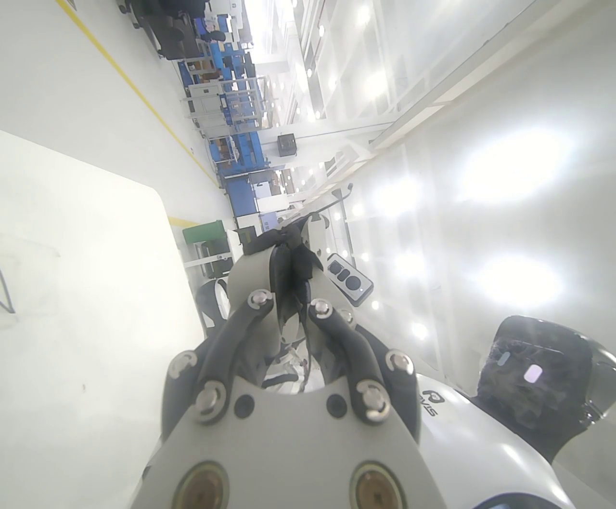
Q1. Tell me if the spot at column 119, row 289 is nearer to the camera than 0.7 m. Return a boolean.
A1. true

Q2. Need to know the nearer one: the spot at column 49, row 17 or the spot at column 331, row 268.
A2. the spot at column 331, row 268

Q3. Which one is farther, camera-wise: the spot at column 44, row 233 or the spot at column 183, row 344?
A3. the spot at column 183, row 344

Q4. Give me the depth of the spot at column 459, row 448. Give it in m.
A4. 0.325 m

Q5. Depth of the spot at column 50, row 121 from the viewer? Give it in m.
A5. 1.191 m

Q6. Any idea how far the spot at column 44, row 233 is from the spot at column 50, row 121? Give it in m.
A6. 1.474 m

